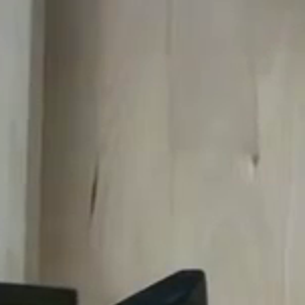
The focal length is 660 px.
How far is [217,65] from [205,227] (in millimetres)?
88

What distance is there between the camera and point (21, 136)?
0.337 meters

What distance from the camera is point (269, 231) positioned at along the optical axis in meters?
0.322

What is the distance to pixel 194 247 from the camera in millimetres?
335

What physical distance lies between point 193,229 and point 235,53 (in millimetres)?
97

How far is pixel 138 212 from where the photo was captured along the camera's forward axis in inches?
13.85

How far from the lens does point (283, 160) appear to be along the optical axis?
0.330 meters

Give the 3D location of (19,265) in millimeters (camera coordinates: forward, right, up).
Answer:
(318, -57, -52)

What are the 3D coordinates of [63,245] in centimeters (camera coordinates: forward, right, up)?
(36.3, -4.4, -4.9)

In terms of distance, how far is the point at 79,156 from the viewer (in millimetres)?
374

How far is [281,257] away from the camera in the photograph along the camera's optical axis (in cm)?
31.6

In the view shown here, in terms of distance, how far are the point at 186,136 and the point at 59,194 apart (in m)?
0.075

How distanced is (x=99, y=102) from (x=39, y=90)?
0.040 m

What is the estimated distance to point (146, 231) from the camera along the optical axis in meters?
0.347

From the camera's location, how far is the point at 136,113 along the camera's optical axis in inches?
14.51

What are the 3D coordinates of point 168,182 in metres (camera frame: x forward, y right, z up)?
(0.350, 0.010, -0.016)

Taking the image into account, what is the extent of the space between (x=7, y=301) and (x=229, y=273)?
0.329ft
